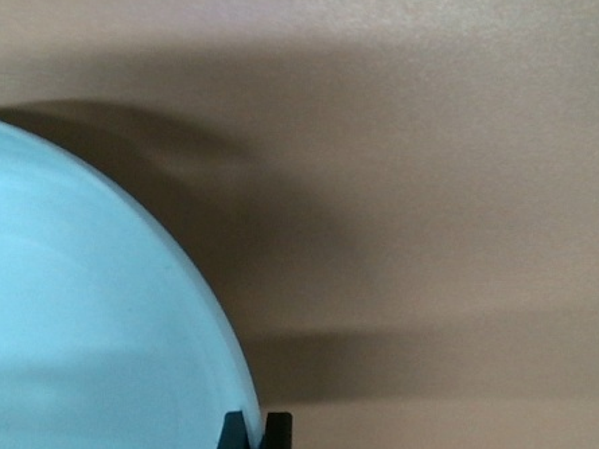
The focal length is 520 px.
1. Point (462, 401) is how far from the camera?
Around 185 mm.
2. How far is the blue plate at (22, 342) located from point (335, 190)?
120 mm or so.
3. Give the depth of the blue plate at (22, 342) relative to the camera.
Somewhere near 177 mm.
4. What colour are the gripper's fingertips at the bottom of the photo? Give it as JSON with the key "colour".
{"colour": "black"}
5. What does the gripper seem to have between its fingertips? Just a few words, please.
the rim of the round object
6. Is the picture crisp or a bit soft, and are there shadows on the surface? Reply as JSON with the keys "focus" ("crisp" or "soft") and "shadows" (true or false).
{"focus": "soft", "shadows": true}
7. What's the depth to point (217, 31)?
151 mm or so.
